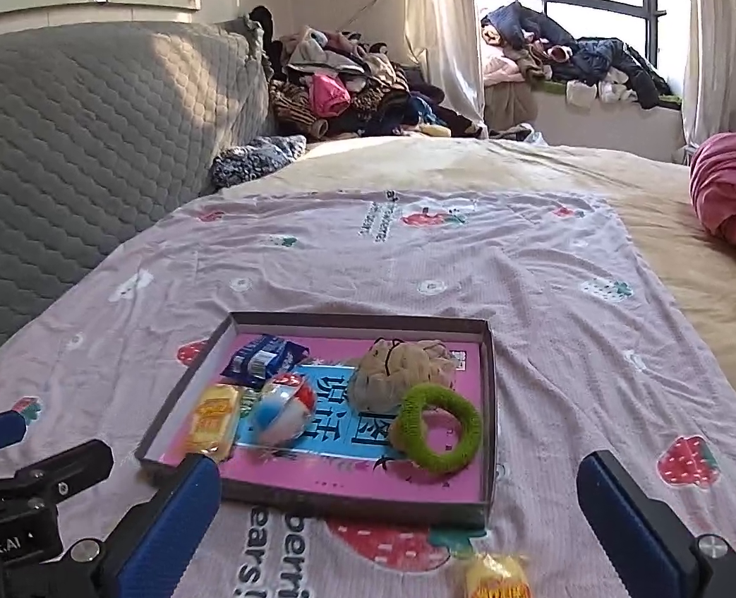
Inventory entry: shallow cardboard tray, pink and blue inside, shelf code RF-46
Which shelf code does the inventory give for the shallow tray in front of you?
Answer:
The shelf code given for the tray is RF-46.
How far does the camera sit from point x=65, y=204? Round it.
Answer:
The depth is 0.7 m.
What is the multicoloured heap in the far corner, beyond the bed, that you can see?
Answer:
A pile of clothes
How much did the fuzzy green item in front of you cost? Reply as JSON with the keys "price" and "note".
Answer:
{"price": null, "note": "I can't tell the price from the photo."}
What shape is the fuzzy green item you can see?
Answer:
A ring
